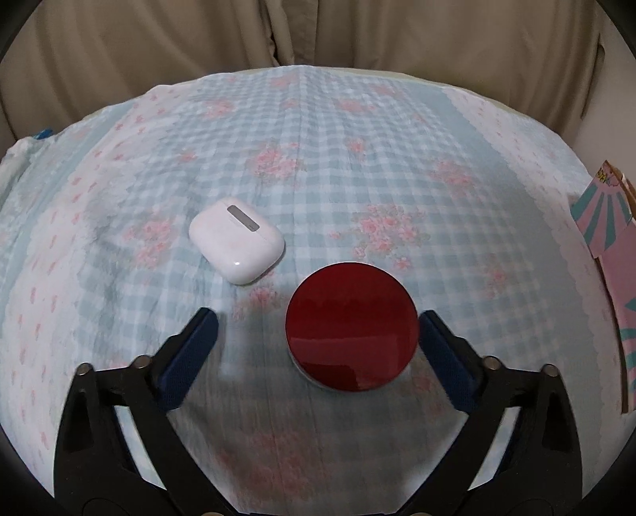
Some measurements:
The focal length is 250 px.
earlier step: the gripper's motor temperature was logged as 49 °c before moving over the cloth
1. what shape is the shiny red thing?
it's round, like a flat disc from this angle.
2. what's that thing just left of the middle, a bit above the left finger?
it looks like a small white earbud case with a grey strip on it.
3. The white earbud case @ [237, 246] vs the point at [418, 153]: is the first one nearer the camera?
yes
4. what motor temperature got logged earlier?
49 °c
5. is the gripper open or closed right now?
it's open
